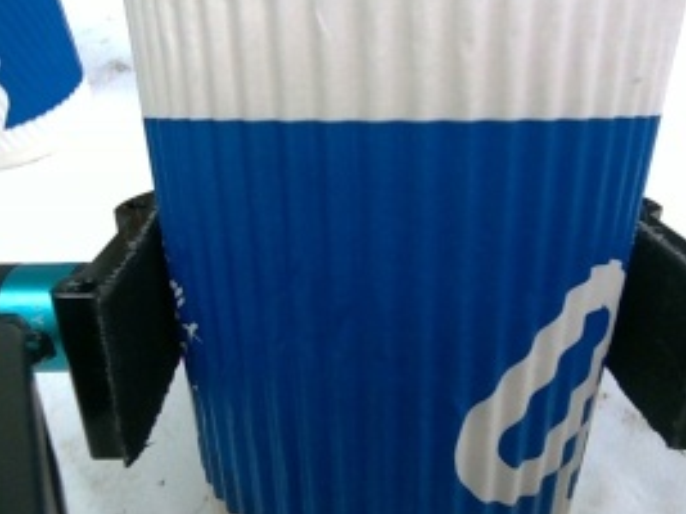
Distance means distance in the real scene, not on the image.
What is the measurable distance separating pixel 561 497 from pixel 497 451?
0.023 metres

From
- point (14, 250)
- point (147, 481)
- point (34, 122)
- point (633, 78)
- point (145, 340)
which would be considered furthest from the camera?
point (34, 122)

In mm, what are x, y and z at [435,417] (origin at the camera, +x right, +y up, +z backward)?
(11, -19, -66)

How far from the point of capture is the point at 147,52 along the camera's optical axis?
0.210 feet

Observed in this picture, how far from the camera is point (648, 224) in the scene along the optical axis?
88mm

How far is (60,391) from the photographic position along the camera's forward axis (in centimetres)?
13.7

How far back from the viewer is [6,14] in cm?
17.8

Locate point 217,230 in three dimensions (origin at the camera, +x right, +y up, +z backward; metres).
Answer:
(-0.015, 0.003, -0.065)

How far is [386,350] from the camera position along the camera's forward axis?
63mm

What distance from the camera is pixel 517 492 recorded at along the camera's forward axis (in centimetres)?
7.5

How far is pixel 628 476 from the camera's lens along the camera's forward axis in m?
0.117

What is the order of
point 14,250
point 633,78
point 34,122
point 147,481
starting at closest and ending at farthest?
point 633,78
point 147,481
point 14,250
point 34,122

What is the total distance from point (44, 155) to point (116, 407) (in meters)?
0.174

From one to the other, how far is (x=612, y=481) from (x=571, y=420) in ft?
0.176

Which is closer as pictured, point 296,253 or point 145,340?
point 296,253

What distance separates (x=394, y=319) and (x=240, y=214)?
0.021m

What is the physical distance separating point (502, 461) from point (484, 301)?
0.024 meters

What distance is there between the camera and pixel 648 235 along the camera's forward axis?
0.279 feet

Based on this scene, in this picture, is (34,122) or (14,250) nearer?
(14,250)

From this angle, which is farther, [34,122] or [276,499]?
[34,122]

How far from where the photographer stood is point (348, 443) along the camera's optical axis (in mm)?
69

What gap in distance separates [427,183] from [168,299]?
0.052 m

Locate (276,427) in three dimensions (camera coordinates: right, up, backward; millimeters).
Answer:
(-9, -22, -72)
